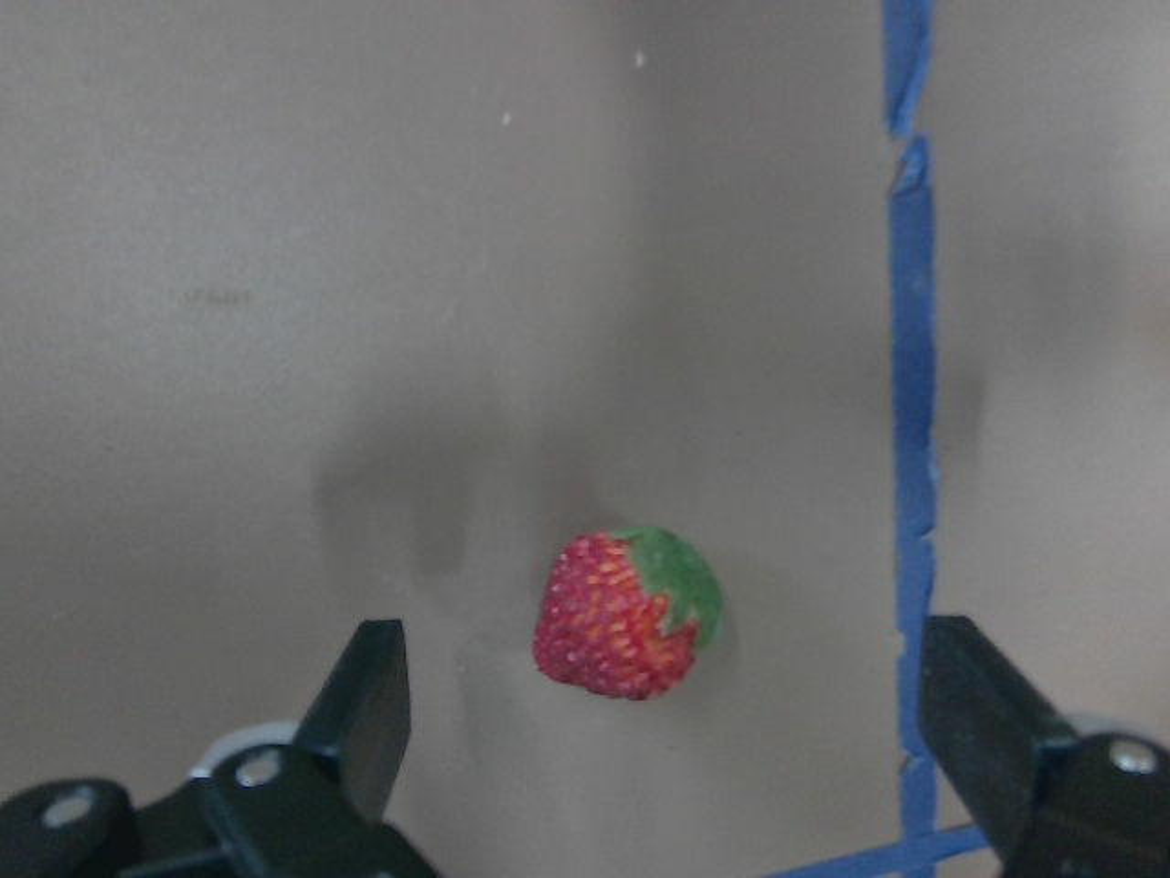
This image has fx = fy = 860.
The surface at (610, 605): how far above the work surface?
approximately 23 millimetres

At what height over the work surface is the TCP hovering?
approximately 21 millimetres

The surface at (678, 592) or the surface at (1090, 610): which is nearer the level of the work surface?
the surface at (1090, 610)

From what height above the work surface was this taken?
approximately 157 millimetres

